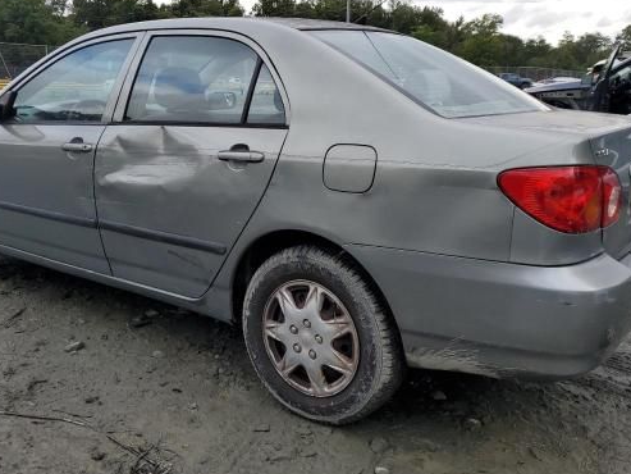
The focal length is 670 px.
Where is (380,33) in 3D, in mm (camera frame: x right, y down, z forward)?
(319, -995, 3281)

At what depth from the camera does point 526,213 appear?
6.97 ft

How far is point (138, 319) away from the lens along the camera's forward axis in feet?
12.3

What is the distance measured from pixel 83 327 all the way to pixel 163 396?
3.16 feet

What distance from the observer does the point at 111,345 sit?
343 centimetres

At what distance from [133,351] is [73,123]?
122cm

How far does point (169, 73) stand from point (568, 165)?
6.17ft

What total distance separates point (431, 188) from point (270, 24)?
3.75 feet

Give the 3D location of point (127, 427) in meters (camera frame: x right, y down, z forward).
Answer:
(-0.75, 0.76, 2.67)

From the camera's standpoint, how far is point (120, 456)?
247 centimetres

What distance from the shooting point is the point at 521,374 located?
2.27 meters

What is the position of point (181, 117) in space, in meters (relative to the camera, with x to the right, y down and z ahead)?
(-0.61, -0.54, 2.99)

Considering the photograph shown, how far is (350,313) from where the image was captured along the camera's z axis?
2.51 metres

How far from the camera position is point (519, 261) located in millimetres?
2148

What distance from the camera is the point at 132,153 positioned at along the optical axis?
10.0 feet

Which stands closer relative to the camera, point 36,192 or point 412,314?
point 412,314

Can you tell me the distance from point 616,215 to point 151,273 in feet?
6.55

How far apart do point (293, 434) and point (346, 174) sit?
1049 mm

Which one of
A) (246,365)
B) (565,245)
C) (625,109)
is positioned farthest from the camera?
(625,109)

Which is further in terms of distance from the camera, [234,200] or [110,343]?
[110,343]

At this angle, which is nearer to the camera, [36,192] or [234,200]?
[234,200]

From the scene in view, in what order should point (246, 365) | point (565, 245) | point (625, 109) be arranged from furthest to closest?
point (625, 109)
point (246, 365)
point (565, 245)

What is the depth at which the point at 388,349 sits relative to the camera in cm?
245
